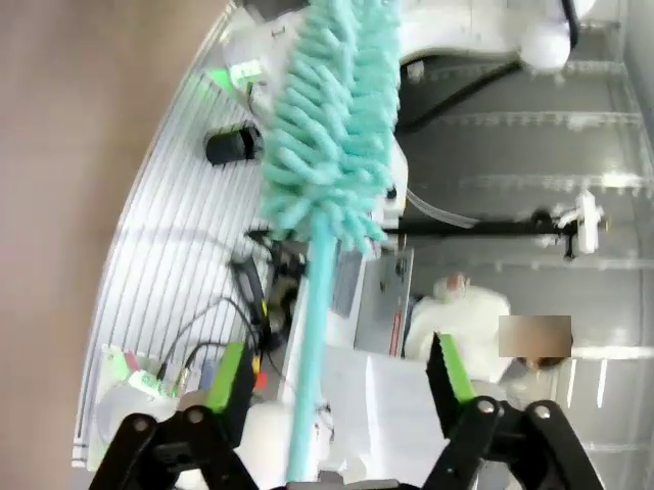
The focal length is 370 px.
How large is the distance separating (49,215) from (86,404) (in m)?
0.352

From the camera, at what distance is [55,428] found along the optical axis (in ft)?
1.112

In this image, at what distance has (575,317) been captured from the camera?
6.465ft

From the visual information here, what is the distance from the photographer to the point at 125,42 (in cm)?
41.2

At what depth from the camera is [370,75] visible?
0.574ft

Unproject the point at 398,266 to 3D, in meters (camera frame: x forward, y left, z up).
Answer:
(1.094, -0.209, -0.049)

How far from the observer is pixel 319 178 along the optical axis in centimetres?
16.1

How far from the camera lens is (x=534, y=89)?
2551 millimetres

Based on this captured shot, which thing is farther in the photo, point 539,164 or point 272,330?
point 539,164

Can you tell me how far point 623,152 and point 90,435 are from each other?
3175 mm

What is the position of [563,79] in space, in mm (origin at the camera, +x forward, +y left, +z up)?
(2421, -1969, 1434)

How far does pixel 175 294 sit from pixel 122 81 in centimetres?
42.0

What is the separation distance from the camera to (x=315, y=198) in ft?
0.535

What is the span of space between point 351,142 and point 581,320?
2441mm

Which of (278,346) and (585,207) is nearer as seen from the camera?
(585,207)

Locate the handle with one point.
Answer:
(312, 338)

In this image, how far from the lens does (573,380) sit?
6.085 feet

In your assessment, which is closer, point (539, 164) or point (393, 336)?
point (393, 336)
